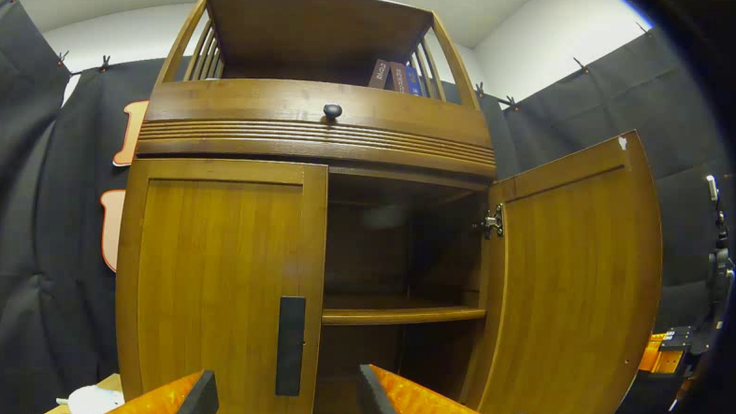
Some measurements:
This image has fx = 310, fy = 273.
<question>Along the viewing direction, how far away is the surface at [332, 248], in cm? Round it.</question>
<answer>70</answer>
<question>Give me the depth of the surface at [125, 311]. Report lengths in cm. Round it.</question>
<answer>26</answer>
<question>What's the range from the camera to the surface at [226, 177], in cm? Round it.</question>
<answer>35</answer>
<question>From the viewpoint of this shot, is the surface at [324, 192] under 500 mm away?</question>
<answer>Yep.</answer>
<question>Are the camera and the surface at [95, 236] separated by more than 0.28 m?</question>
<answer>Yep.</answer>
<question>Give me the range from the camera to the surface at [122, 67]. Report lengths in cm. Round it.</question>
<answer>80</answer>
